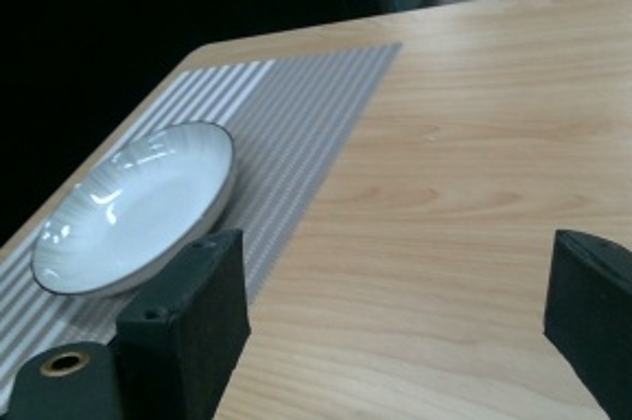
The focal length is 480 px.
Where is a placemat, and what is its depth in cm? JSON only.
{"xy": [285, 103], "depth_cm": 44.2}
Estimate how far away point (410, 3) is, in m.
1.622
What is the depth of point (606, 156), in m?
0.270
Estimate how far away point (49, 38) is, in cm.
81.3
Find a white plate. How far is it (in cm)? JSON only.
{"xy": [145, 204], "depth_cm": 41.4}
